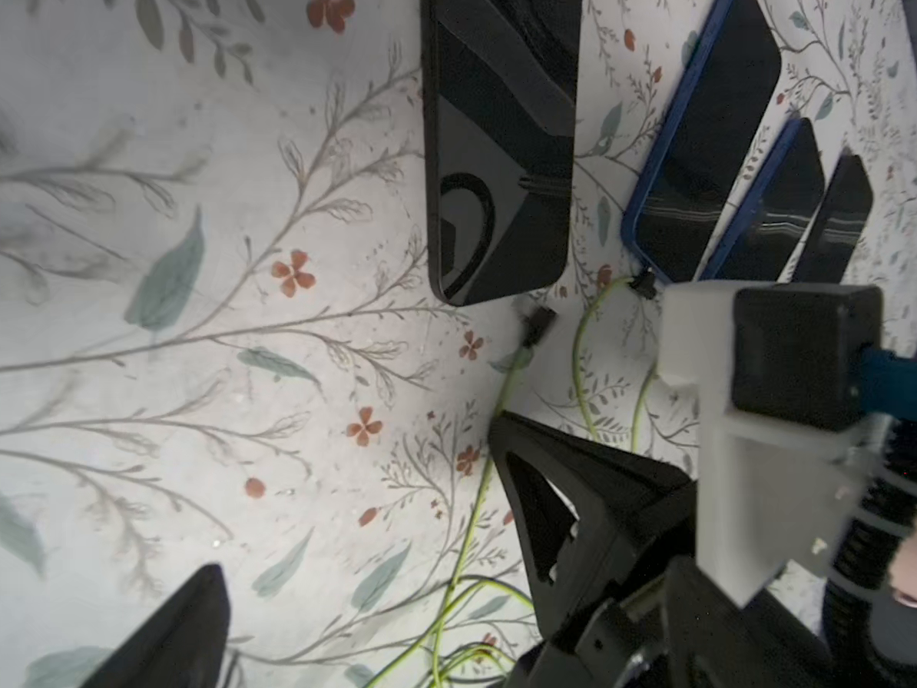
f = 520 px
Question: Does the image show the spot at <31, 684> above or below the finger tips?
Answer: Below

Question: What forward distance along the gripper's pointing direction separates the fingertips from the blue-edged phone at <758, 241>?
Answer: Approximately 25.3 centimeters

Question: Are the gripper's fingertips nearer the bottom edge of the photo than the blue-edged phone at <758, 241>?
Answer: Yes

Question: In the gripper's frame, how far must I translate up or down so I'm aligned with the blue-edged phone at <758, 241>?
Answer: 3.6 centimeters down

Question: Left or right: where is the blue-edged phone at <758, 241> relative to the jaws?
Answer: Right

